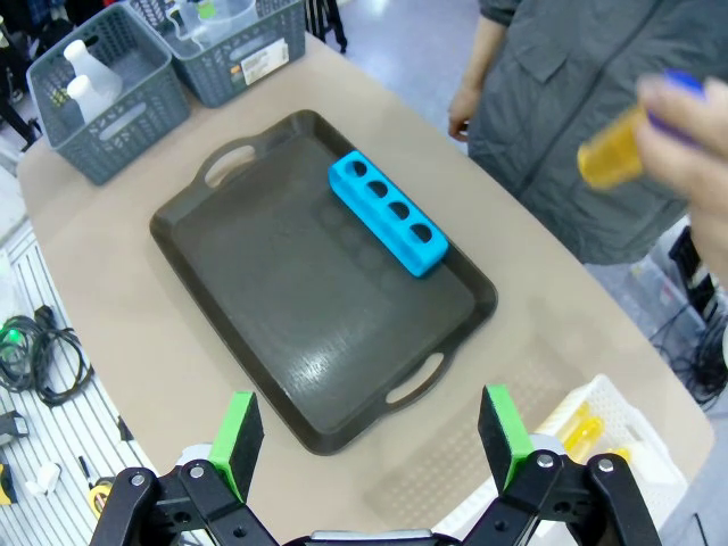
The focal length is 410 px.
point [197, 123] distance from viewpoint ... 59 centimetres
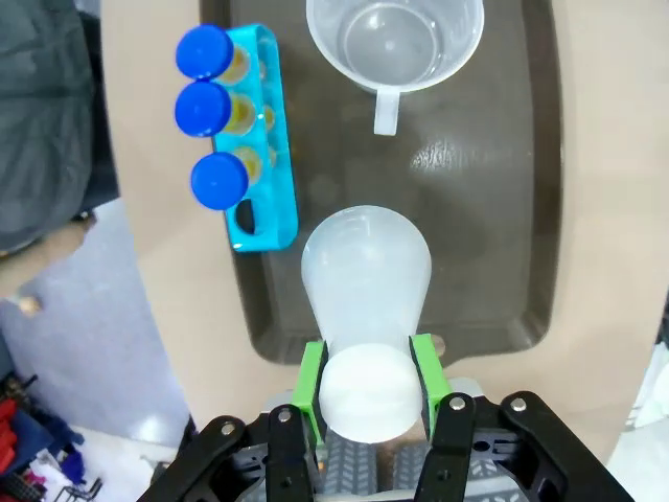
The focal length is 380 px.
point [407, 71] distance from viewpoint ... 28 centimetres
